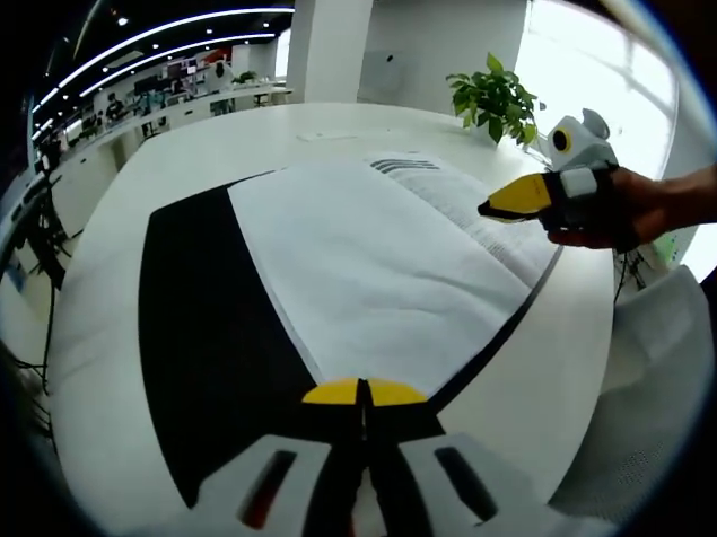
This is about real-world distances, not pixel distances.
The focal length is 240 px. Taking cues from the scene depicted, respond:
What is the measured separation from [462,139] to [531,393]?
0.780 m

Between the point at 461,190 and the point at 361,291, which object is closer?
the point at 361,291

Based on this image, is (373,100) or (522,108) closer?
(522,108)

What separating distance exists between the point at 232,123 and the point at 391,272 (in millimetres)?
693

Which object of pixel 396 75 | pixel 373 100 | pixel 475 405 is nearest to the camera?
pixel 475 405

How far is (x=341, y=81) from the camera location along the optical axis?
2.190m

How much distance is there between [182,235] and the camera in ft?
0.616

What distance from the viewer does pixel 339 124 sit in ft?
1.739

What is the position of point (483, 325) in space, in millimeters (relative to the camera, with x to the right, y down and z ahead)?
(90, 41, 151)

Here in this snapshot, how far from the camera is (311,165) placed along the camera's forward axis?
1.003ft

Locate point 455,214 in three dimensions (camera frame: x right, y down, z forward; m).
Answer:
(0.109, -0.060, 0.247)

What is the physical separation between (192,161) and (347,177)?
11.83 inches

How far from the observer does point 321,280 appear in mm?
168

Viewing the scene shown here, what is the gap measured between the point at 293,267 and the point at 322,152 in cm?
26.6

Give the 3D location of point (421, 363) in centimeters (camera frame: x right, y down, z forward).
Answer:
(3.8, 5.7, 13.1)

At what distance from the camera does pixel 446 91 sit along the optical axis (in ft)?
6.640

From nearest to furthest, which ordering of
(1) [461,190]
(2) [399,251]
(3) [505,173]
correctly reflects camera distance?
1. (2) [399,251]
2. (1) [461,190]
3. (3) [505,173]

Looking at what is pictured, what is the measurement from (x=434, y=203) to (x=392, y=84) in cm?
327.6

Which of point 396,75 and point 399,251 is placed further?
point 396,75

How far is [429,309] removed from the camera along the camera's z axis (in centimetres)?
15.7

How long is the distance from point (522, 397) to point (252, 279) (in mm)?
213

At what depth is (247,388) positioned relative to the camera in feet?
0.360

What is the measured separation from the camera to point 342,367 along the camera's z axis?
0.126 meters
